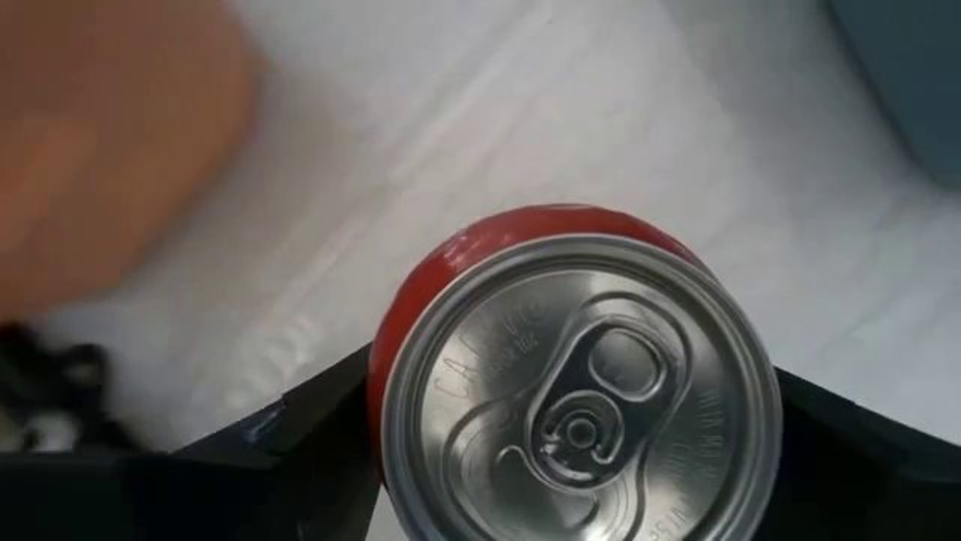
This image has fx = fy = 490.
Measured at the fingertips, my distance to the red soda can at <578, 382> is 3.9 centimeters.
